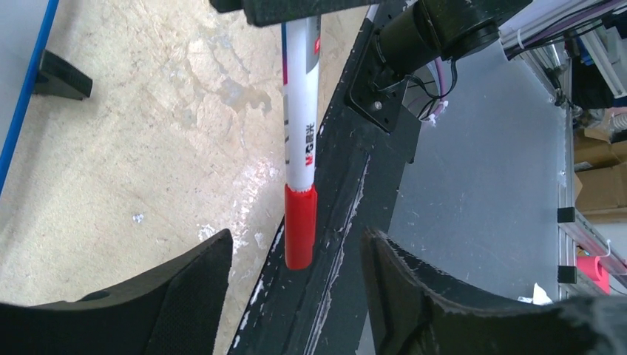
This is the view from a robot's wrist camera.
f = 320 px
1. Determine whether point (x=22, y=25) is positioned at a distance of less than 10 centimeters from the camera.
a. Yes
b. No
b.
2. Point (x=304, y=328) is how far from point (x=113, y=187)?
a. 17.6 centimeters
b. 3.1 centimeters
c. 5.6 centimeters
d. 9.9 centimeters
a.
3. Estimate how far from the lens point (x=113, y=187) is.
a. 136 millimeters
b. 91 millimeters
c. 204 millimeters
c.
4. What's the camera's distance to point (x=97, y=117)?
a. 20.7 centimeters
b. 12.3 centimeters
a.
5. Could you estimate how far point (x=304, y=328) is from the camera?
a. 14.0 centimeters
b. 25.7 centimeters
b.
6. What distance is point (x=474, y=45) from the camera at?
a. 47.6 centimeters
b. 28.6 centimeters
b.
